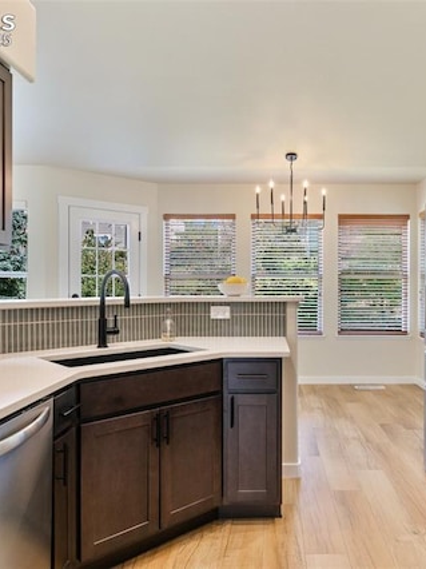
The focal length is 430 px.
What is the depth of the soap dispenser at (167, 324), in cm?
277.1
